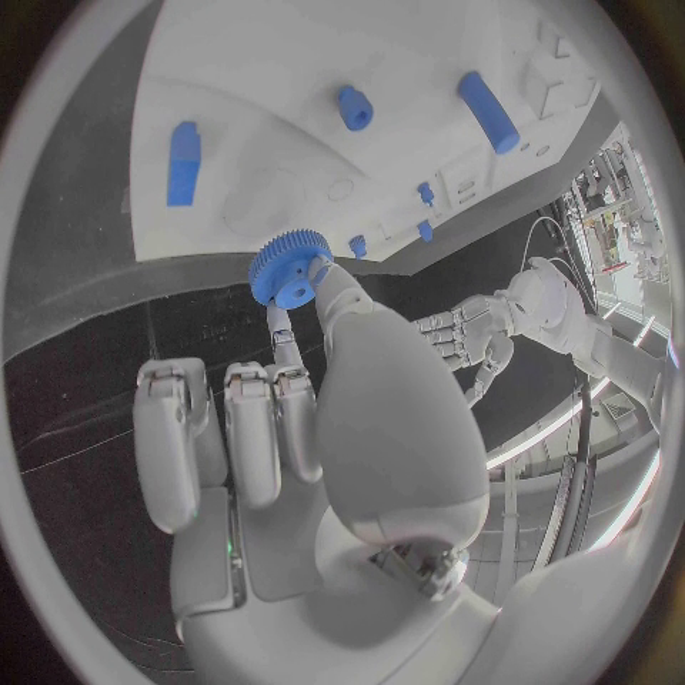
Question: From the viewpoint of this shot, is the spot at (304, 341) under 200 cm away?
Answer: Yes

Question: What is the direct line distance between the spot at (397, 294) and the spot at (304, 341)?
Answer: 52.7 cm

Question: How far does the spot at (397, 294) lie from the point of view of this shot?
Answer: 98.7 cm

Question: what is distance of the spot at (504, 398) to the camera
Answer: 84.8 cm

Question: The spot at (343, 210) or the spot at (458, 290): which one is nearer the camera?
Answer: The spot at (343, 210)

